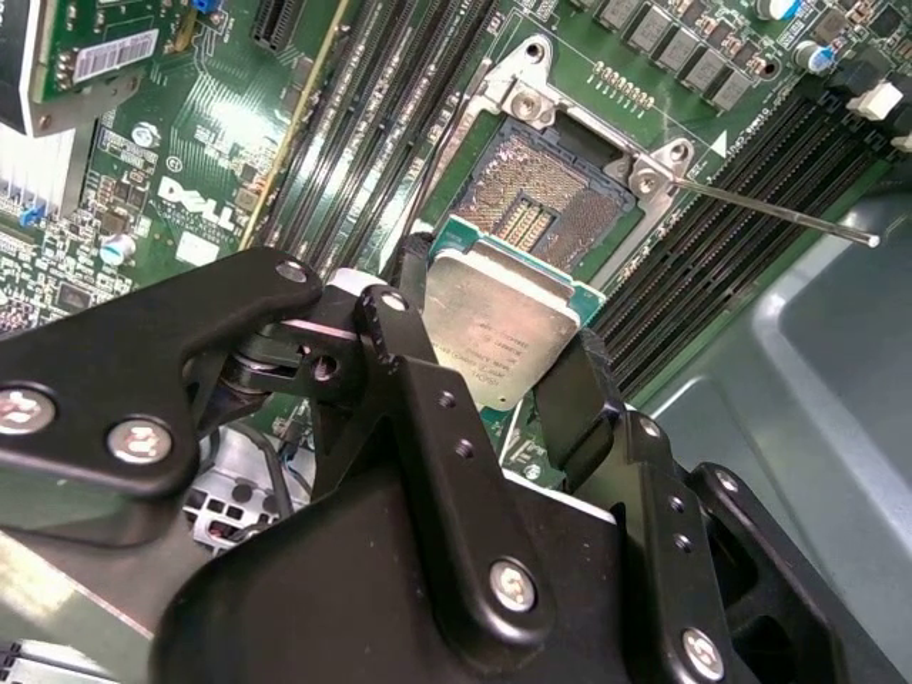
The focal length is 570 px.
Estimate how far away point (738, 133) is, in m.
0.175
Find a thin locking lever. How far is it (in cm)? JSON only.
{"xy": [777, 214], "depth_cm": 13.9}
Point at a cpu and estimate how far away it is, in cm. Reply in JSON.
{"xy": [502, 318], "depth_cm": 14.7}
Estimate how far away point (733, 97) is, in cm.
16.4
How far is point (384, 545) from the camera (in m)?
0.068
